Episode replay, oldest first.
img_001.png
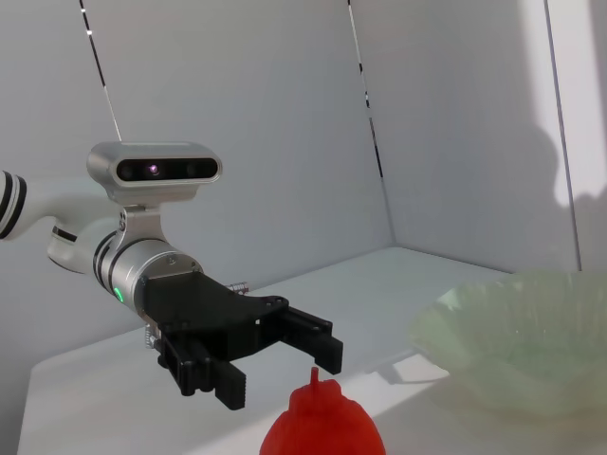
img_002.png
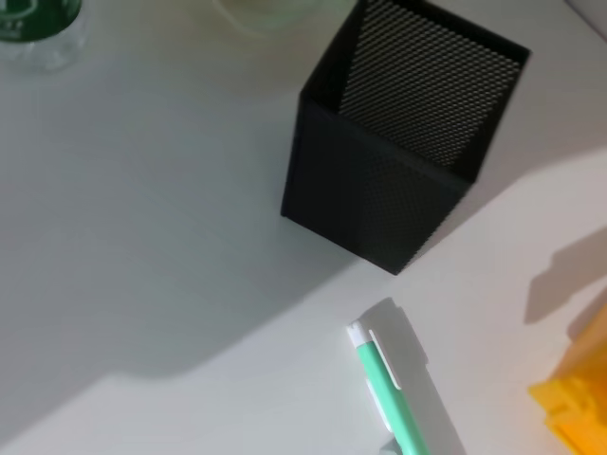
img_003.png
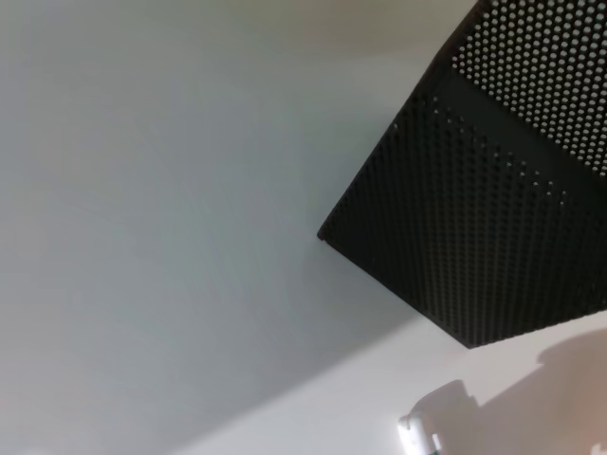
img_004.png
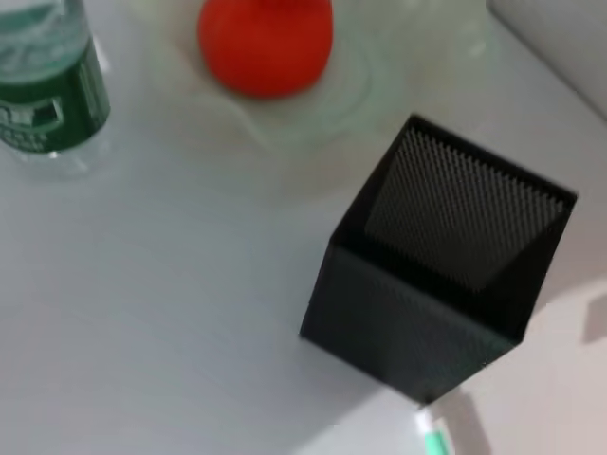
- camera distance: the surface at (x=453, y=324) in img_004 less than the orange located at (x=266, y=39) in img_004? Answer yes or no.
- yes
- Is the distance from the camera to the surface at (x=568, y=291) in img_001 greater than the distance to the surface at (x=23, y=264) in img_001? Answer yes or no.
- no
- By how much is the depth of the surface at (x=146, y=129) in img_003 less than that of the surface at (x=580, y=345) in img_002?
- 7.8 centimeters
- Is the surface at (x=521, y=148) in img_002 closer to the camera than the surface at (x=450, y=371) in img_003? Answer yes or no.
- no
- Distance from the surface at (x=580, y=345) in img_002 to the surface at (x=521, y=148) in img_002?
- ~12.1 centimeters
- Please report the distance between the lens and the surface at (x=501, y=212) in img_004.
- ~24.6 centimeters
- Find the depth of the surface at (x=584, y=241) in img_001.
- ~62.9 centimeters
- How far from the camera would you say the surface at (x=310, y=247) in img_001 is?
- ~97.0 centimeters
